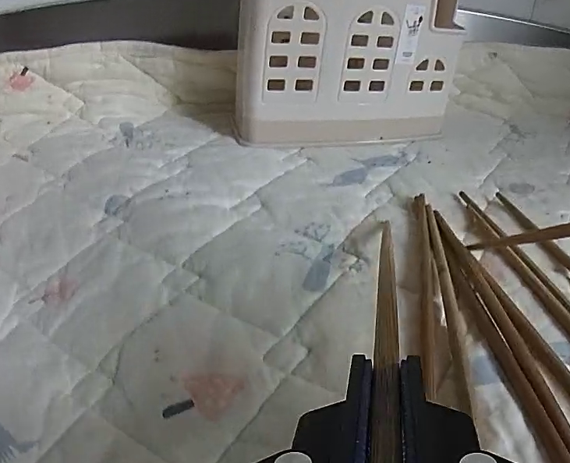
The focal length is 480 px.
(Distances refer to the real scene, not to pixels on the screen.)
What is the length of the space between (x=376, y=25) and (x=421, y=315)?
0.232m

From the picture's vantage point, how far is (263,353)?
21.8 cm

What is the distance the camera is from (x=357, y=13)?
33.7cm

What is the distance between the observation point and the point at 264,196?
32.7 centimetres

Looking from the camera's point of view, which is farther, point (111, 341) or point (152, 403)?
point (111, 341)

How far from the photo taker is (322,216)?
0.311m

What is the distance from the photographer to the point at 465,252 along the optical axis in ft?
0.891

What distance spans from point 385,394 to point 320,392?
0.102 m

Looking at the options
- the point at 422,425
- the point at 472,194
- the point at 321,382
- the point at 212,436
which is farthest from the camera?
the point at 472,194

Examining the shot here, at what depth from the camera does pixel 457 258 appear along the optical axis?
27.4 cm

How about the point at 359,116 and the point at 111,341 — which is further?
the point at 359,116

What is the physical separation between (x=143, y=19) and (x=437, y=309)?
14.16 inches

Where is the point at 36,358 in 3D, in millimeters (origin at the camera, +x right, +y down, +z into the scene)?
(-124, 59, 206)

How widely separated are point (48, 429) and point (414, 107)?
36.9 centimetres

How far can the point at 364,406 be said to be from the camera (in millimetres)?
98

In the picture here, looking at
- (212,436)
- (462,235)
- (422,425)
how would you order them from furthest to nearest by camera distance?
(462,235)
(212,436)
(422,425)

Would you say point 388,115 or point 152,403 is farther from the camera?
point 388,115

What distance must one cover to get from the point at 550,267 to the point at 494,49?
29.2 cm

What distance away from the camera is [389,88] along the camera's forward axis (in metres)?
0.385

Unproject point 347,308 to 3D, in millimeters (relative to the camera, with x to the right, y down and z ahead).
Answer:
(32, 39, 244)

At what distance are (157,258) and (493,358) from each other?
19.0 cm

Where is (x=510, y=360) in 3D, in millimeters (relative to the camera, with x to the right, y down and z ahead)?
(108, 63, 209)

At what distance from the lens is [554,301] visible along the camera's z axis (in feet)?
0.792
